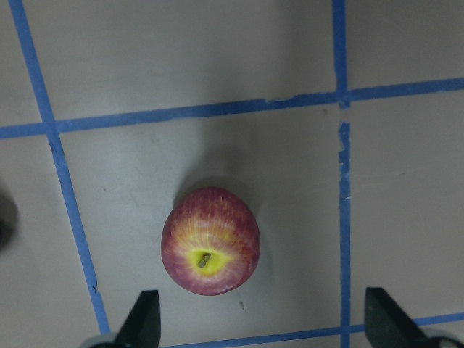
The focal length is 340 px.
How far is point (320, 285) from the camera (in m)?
0.330
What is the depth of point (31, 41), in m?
0.249
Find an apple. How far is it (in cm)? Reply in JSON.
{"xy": [209, 241], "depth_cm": 24.5}
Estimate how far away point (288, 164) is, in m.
0.289
